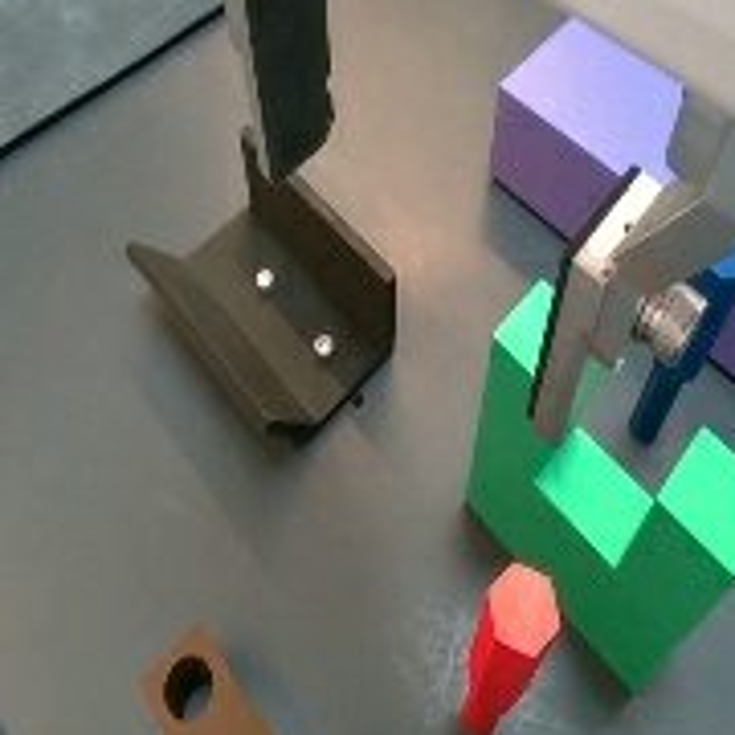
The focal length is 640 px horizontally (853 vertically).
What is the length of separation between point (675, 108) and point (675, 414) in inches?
5.21

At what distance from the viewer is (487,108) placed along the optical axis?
1.461ft

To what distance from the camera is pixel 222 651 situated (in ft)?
0.928

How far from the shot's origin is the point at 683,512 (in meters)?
0.200

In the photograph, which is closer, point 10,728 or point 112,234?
point 10,728

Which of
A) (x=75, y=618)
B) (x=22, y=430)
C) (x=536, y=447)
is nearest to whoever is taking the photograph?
(x=536, y=447)

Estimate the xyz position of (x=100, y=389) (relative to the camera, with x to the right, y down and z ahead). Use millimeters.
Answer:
(-145, 9, 346)

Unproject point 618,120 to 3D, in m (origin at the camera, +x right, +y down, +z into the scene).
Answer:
(0.141, -0.104, 0.355)

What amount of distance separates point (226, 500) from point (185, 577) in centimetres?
3.4

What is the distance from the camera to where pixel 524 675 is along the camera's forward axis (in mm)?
195

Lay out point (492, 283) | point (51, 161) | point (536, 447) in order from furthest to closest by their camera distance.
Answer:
point (51, 161) → point (492, 283) → point (536, 447)

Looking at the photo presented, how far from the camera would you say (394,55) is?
47.3 cm

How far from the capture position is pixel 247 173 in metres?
0.380

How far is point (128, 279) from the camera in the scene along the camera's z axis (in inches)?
14.99

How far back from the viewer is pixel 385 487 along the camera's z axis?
317 mm

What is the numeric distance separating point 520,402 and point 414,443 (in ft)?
0.321

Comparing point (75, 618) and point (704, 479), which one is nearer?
point (704, 479)

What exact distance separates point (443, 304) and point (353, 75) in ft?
0.557

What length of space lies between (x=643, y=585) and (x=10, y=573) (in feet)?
0.919

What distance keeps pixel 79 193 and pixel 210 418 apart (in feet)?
0.542

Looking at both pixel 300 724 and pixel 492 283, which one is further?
pixel 492 283

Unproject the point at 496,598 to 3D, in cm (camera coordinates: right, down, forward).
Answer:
(3.9, 5.2, 18.9)

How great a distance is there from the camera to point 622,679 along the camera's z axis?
0.895 feet
